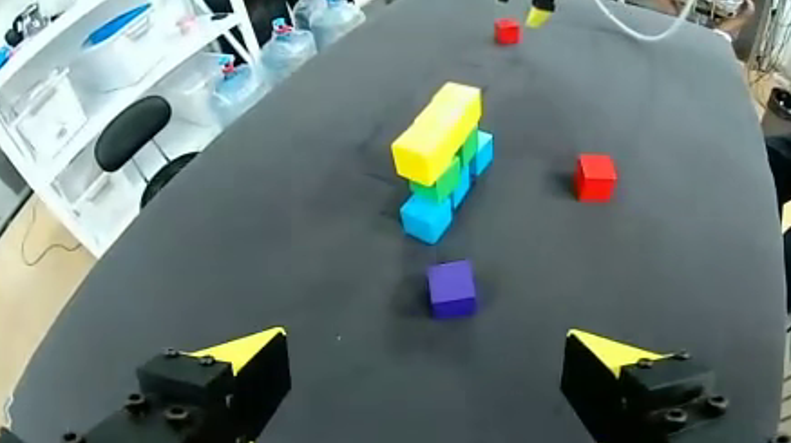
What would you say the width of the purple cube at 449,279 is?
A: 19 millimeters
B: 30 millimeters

B

